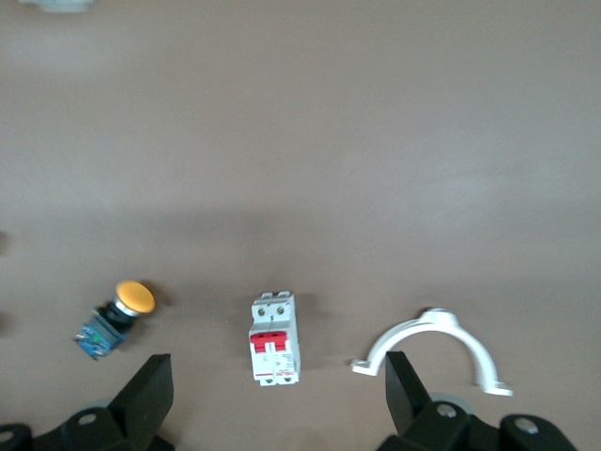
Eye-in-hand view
In terms of distance to the camera, between the spot at pixel 262,345 and the spot at pixel 196,213 the larger belongs to the spot at pixel 196,213.
The straight-line distance between the spot at pixel 246,166 and the spot at pixel 554,95 is 0.305 m.
The distance separating the spot at pixel 196,213 and the spot at pixel 551,176 is roughly 0.352 m.
The distance from the camera to the spot at pixel 554,95 is 0.344 m.
In this image, the depth of the spot at pixel 331,385 is roughly 0.376 m.
